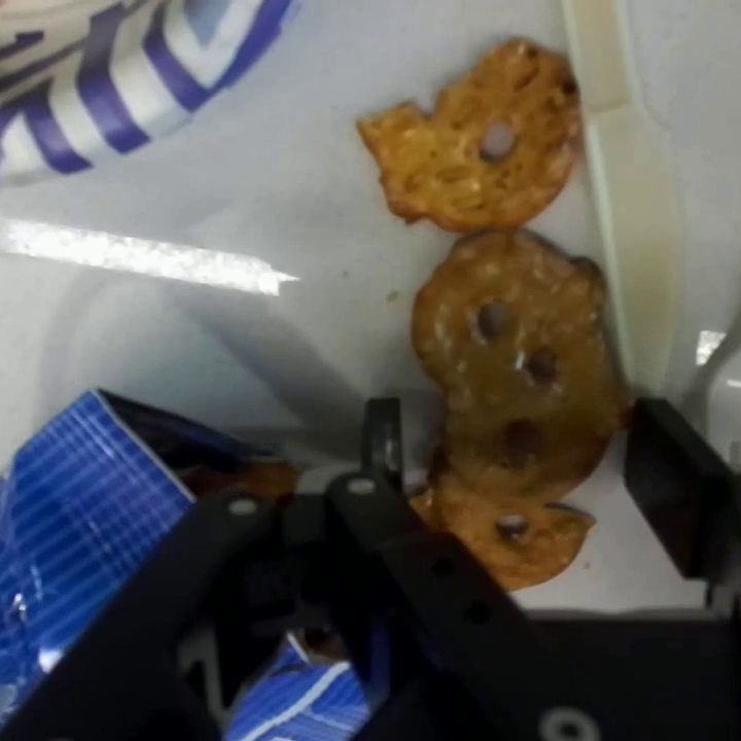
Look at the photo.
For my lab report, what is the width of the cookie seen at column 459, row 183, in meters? 0.041
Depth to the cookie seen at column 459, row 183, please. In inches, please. 5.9
